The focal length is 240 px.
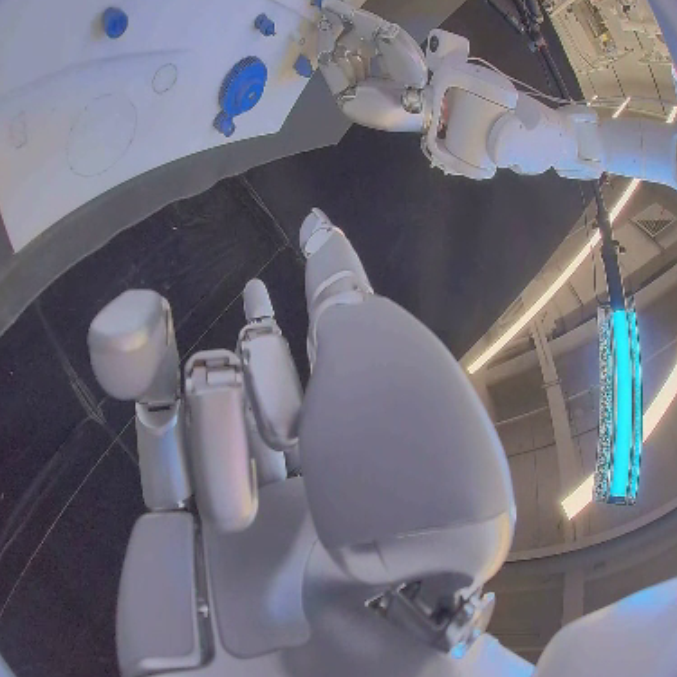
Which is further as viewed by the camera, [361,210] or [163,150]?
[361,210]

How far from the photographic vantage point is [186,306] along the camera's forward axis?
2.176 ft

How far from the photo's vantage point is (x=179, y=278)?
2.115 feet

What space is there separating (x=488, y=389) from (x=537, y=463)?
0.940 m

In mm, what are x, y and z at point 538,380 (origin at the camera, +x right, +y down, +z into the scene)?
(2409, 413, 2352)

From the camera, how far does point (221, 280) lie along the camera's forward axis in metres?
0.740

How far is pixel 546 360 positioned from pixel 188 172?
305.1 cm

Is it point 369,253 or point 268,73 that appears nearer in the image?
point 268,73

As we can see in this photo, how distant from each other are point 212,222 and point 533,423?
3337mm

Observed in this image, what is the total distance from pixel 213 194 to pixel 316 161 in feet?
1.254

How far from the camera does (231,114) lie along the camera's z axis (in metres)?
0.210

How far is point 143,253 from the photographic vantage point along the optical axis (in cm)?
56.3

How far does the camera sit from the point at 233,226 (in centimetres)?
76.7

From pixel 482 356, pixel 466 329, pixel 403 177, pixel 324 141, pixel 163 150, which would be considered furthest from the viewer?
pixel 482 356

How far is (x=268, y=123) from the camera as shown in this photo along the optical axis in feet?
1.042

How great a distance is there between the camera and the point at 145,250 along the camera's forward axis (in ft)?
1.854

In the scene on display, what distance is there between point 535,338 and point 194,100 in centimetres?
322.8

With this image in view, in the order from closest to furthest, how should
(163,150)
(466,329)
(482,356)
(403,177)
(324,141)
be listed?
(163,150)
(324,141)
(403,177)
(466,329)
(482,356)

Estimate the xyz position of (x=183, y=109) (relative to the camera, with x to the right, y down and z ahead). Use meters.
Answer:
(-0.146, -0.174, 0.161)

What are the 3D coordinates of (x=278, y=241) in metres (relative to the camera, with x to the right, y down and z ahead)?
(-0.228, -0.301, 0.890)

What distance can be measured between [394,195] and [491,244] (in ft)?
1.733

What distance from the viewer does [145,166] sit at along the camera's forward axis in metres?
0.172

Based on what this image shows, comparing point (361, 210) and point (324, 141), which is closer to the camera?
point (324, 141)
